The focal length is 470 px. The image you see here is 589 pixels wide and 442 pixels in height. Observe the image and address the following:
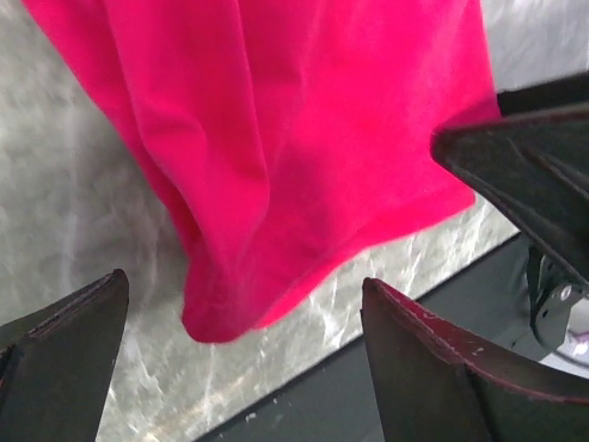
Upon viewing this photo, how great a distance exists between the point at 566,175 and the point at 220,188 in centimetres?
11.4

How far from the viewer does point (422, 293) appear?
0.835 feet

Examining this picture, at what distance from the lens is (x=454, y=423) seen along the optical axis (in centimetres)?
7.8

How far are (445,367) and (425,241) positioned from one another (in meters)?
0.165

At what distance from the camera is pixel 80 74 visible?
0.126 meters

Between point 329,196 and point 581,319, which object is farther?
point 581,319

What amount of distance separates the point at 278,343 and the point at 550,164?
0.127 metres

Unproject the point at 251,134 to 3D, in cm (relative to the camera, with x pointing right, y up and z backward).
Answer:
(-1.4, 2.7, -14.6)

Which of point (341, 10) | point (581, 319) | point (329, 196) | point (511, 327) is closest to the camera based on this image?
point (341, 10)

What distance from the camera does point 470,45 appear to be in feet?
0.656

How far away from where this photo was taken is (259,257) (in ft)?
0.528

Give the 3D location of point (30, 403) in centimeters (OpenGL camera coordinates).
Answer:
(-5.1, -3.5, -8.5)

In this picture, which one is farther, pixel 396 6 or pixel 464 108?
pixel 464 108

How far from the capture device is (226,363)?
195 mm

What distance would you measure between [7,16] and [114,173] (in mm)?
50

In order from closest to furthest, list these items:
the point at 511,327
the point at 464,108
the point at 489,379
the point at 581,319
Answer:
1. the point at 489,379
2. the point at 464,108
3. the point at 511,327
4. the point at 581,319

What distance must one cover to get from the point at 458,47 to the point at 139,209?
143mm

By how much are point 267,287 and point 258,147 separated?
0.048 m

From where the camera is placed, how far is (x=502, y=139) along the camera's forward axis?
0.170 m

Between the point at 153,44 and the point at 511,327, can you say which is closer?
the point at 153,44

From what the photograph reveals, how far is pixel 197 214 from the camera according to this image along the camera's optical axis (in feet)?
0.449

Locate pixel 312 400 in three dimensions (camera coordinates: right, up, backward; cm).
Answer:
(0.9, -9.0, -23.3)

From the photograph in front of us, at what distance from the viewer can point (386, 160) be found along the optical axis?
0.627 ft
